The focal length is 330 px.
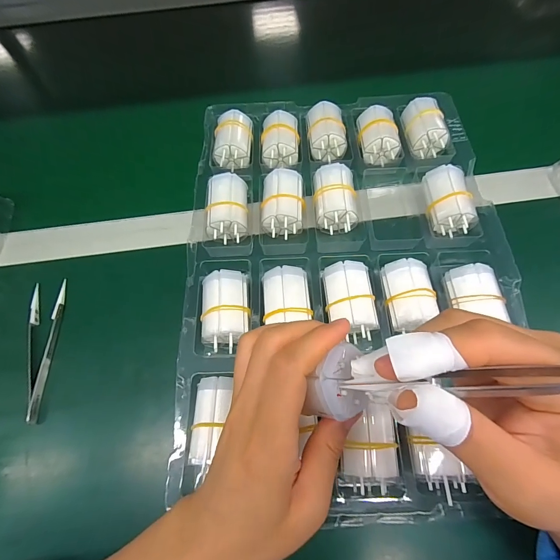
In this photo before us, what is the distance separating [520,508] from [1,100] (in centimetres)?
140.6

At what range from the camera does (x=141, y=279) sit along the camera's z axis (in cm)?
54.5

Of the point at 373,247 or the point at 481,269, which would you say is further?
the point at 373,247

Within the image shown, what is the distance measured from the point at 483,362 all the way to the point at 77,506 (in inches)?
21.84

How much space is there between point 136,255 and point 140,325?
0.119 meters

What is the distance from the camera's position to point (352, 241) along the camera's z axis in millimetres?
322

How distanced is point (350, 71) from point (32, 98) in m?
1.210

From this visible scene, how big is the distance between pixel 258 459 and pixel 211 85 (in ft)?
5.084

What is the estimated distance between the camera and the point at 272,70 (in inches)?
57.85

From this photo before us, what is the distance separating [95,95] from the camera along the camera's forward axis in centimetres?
117.7

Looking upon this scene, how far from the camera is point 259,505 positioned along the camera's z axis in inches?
5.83

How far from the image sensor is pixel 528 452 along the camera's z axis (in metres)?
0.127

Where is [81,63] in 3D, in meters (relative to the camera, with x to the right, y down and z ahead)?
(-0.670, -0.731, 1.107)

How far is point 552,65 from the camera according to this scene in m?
1.317

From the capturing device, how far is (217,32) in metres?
1.273

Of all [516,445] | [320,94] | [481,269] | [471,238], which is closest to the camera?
[516,445]

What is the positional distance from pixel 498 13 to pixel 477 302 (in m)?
1.547

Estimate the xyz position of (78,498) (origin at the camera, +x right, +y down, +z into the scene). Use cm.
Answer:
(-27.8, 30.0, 45.1)

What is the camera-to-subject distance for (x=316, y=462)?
17.0 centimetres

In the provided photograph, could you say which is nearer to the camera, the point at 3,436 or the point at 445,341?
the point at 445,341

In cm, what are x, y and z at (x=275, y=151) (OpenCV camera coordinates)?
(-0.5, -13.4, 34.2)

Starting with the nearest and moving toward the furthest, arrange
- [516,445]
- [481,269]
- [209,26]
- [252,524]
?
[516,445] < [252,524] < [481,269] < [209,26]

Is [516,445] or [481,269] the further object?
[481,269]
